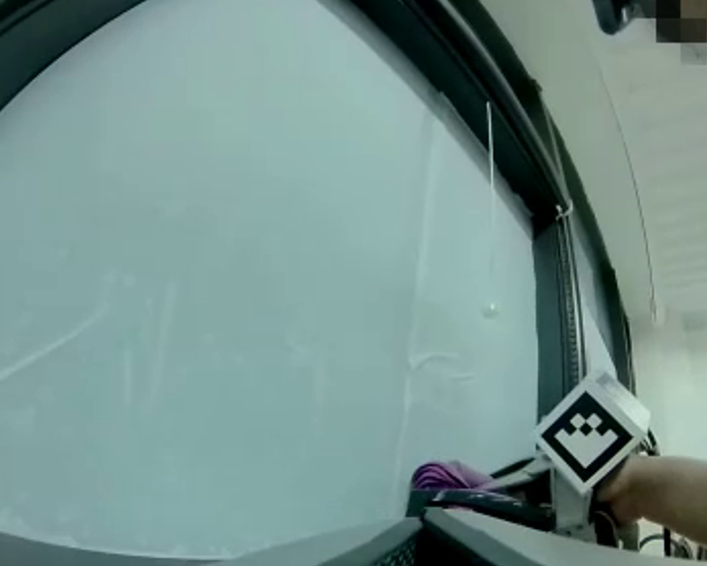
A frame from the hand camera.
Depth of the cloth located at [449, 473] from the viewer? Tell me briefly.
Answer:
246mm or so.
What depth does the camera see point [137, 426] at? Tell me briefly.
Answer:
About 151mm from the camera.
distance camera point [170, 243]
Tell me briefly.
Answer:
Maybe 202mm.
